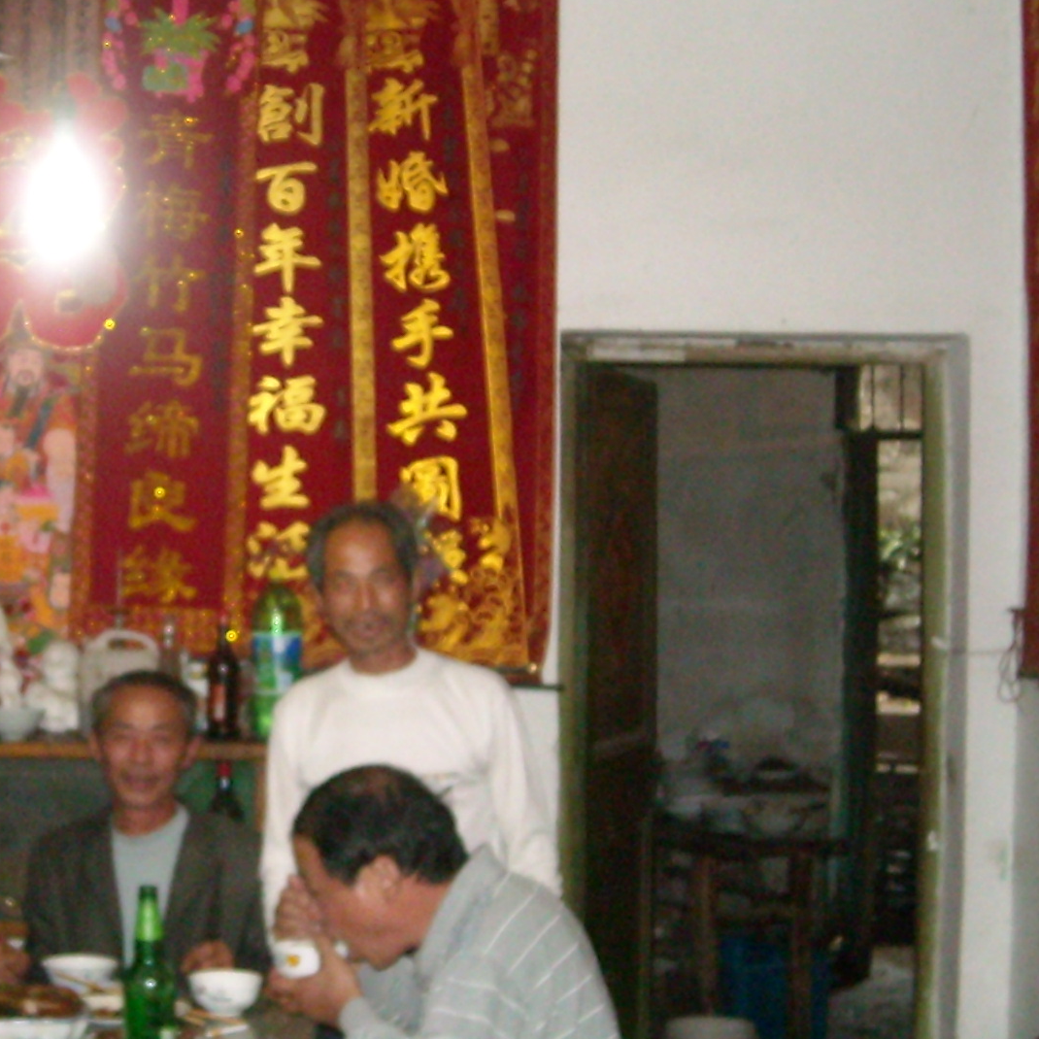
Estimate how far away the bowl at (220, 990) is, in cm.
387.0
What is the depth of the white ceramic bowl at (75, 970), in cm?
400.0
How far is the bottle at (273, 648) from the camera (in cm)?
530.0
